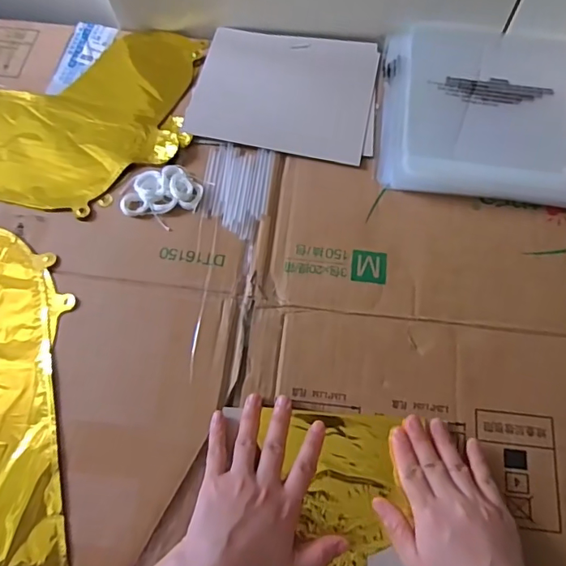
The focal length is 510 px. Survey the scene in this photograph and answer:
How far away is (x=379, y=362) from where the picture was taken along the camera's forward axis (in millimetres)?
461

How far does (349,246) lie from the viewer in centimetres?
50.5

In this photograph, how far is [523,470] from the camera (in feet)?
1.404

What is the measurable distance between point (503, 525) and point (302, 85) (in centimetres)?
48.1

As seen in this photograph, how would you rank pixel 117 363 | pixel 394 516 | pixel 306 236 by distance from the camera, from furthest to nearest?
pixel 306 236 > pixel 117 363 > pixel 394 516

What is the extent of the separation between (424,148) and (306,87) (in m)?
0.159

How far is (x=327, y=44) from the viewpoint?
0.609 meters

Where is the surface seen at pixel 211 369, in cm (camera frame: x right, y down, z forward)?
(-6.4, 7.8, 45.9)

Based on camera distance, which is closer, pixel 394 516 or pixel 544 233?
pixel 394 516

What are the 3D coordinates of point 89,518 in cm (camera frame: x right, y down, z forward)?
(-15.7, 19.1, 41.4)

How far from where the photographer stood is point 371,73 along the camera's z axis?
0.591 meters

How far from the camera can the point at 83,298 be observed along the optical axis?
1.592 feet

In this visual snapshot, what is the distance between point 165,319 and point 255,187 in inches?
6.46

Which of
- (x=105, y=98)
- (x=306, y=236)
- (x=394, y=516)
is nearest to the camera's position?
(x=394, y=516)

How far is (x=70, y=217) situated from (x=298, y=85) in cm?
29.3

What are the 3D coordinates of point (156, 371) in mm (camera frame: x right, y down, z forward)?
(-113, 79, 456)

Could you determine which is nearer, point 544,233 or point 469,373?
point 469,373

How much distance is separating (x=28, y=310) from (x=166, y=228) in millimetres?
148

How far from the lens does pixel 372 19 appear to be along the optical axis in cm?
64.9

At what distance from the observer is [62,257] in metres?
0.503

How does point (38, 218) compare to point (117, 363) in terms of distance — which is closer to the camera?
point (117, 363)

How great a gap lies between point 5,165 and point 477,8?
1.888 feet

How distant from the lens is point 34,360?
45.8 cm
